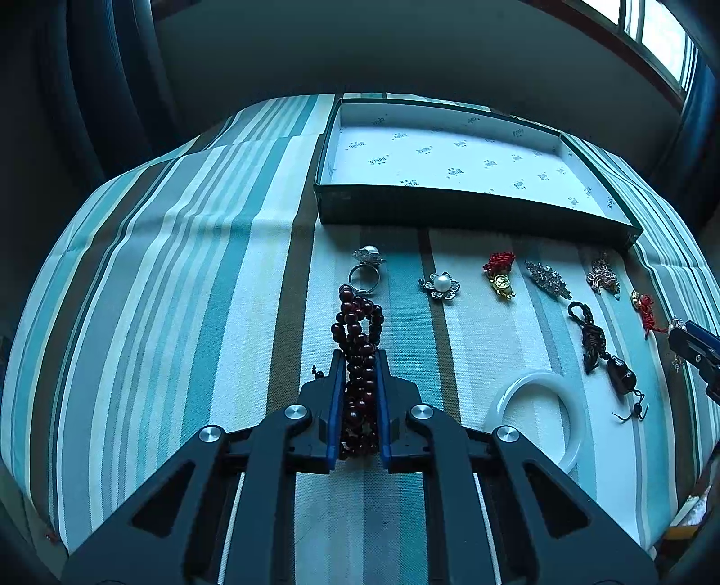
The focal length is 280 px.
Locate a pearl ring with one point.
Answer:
(366,269)

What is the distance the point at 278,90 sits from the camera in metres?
0.603

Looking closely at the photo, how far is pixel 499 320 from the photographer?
158 millimetres

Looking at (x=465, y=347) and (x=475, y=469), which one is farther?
(x=465, y=347)

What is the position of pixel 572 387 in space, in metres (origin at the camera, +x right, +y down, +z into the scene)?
(0.134, 0.060, 0.128)

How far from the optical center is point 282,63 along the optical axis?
0.532 m

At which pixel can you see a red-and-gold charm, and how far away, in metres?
(500, 272), 0.175 metres

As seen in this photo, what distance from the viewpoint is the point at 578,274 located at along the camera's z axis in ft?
0.586

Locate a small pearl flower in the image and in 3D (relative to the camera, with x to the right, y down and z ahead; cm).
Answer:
(441, 285), at (5.0, -0.4, 16.5)

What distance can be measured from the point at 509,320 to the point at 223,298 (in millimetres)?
185

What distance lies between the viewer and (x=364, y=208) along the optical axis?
18.6 cm

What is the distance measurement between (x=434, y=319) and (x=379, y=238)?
72mm

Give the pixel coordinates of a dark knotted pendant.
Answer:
(598, 346)

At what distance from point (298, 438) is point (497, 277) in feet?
0.516

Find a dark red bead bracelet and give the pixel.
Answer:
(357,328)

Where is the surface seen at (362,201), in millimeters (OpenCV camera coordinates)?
(2, -61, 181)

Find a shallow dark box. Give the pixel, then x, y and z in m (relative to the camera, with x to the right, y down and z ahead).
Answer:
[450,211], at (0.064, -0.057, 0.184)

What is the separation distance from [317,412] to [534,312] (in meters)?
0.157

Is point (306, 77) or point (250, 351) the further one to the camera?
point (306, 77)

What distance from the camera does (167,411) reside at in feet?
0.402

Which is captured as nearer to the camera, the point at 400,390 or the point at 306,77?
the point at 400,390

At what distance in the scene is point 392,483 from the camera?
109 mm

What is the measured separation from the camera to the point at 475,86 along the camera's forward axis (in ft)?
1.696
